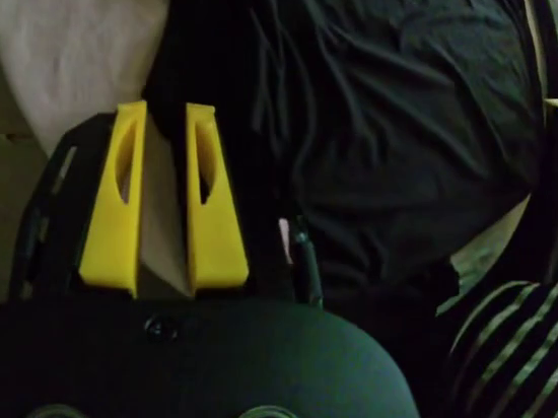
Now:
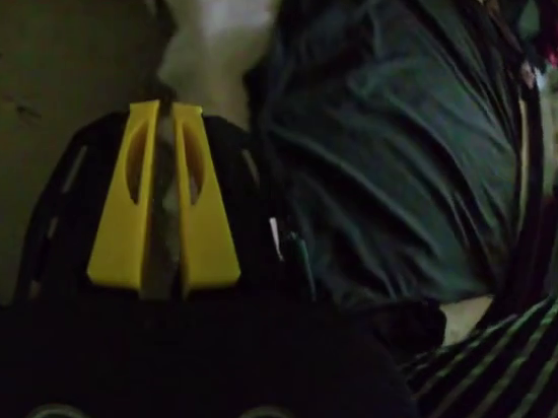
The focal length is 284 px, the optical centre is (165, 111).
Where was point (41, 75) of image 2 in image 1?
[13, 97]
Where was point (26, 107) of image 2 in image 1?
[12, 131]
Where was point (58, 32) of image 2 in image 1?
hidden
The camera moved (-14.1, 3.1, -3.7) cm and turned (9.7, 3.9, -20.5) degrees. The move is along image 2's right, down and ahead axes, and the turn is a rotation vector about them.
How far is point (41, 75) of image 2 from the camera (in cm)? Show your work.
Same point in image 1: (13, 97)
Lens distortion: too large to triangulate
Depth ≈ 94.4 cm
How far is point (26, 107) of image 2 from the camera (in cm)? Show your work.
Same point in image 1: (12, 131)
Lens distortion: too large to triangulate
Depth ≈ 91.5 cm
